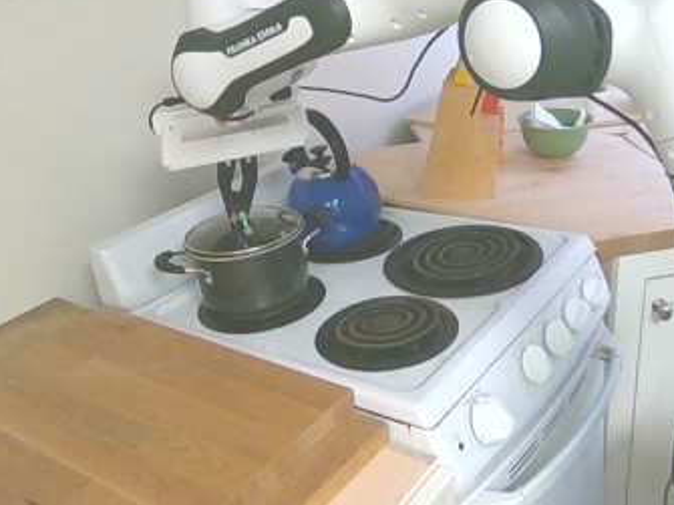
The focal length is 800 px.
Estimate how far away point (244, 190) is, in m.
1.111
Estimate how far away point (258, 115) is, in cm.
104.4
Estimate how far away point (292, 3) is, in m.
0.756
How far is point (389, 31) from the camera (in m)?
0.756
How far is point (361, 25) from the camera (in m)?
0.749
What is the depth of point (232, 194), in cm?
110.7
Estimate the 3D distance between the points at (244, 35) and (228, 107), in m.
0.093
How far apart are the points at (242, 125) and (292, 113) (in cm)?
6.8
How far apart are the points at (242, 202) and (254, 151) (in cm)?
8.3
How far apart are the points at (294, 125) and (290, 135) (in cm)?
1.6
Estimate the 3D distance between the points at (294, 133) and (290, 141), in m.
0.013
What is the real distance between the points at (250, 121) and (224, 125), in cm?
3.5
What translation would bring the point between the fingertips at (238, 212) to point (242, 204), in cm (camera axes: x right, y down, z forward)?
0.9, -1.1, -1.7
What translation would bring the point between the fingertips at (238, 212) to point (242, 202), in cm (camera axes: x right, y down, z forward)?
0.9, -1.4, -1.9
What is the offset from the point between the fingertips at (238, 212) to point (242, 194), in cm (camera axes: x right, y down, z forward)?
1.0, -2.4, -2.6
